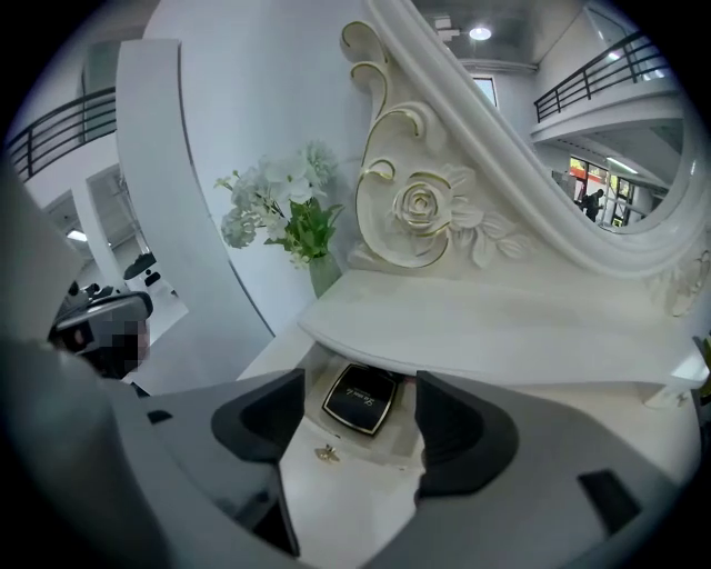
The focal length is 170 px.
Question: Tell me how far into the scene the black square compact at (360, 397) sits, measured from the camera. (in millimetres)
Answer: Around 166 mm

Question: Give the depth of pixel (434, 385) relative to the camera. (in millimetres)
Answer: Around 65 mm

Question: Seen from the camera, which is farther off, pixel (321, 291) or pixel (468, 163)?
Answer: Pixel (321, 291)

